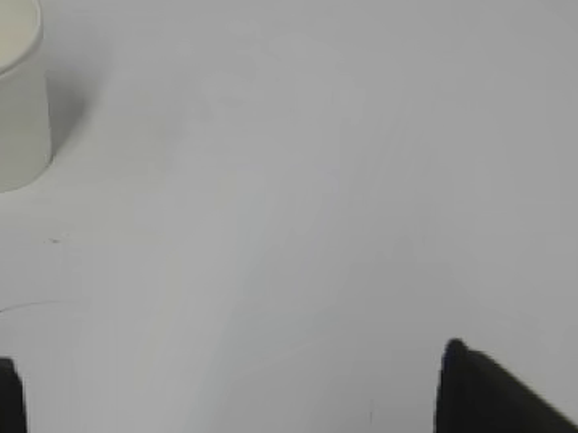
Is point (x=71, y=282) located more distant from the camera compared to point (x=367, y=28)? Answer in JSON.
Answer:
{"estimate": false}
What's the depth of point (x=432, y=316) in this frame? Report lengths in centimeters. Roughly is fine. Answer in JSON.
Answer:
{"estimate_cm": 38}
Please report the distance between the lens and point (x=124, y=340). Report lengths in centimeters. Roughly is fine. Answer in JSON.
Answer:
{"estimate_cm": 36}
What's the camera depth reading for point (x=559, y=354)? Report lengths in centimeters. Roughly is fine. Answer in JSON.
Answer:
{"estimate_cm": 38}
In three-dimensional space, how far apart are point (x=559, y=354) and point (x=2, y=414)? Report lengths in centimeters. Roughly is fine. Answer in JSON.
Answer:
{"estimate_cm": 32}
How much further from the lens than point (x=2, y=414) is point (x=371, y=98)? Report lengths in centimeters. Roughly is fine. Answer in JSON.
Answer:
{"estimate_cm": 37}
